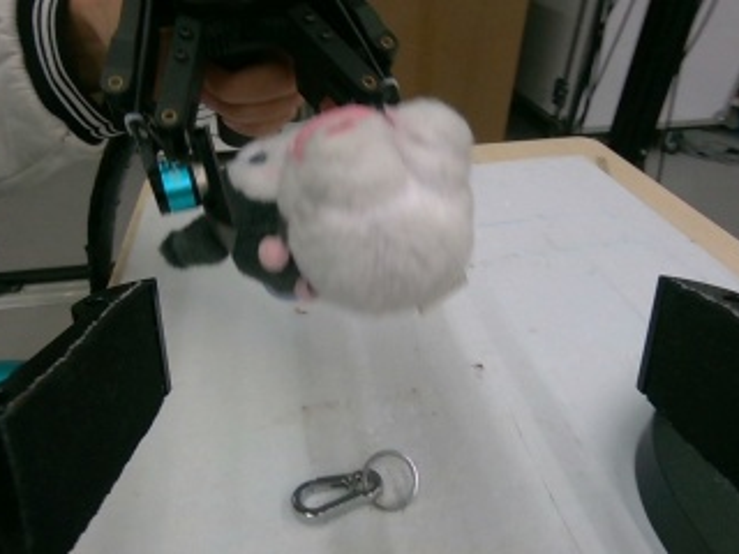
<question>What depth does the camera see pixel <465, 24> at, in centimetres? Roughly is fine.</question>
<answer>It's about 178 centimetres away.</answer>
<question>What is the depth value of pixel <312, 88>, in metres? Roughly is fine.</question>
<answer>Its depth is about 0.21 metres.</answer>
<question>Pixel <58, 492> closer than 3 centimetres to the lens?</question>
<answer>Nope.</answer>
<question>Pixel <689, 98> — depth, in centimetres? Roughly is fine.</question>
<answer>Estimated at 213 centimetres.</answer>
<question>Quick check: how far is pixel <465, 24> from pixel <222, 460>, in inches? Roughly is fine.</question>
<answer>73 inches</answer>
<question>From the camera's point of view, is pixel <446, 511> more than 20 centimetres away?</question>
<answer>Yep.</answer>
